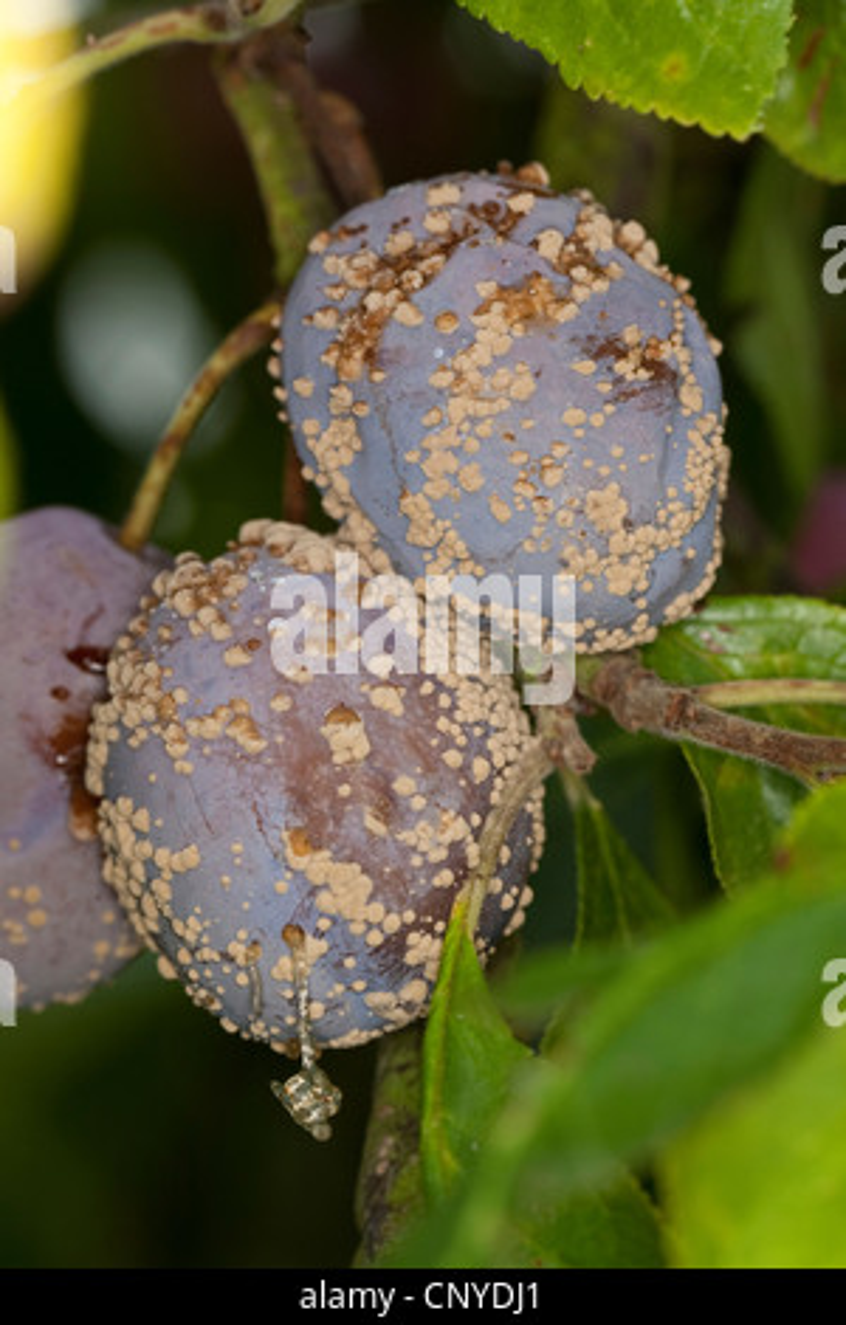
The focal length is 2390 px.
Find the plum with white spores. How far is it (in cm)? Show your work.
Pixel: (297, 804)
Opposite edges: (173, 573), (410, 1019)
Size in the image = √((410 - 173)² + (1019 - 573)²) = 505 px
Real size ≈ 4.4 cm
Depth = focal length × real size / size in the image = 2390 × 4.4 / 505 = 20.8 cm
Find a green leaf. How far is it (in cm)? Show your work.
Pixel: (472, 1112)
Opposite edges: (444, 945), (585, 1264)
Size in the image = √((585 - 444)² + (1264 - 945)²) = 349 px
Real size ≈ 2.8 cm
Depth = focal length × real size / size in the image = 2390 × 2.8 / 349 = 19.2 cm
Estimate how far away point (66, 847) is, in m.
0.228
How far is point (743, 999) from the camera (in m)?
0.149
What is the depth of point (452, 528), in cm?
21.0
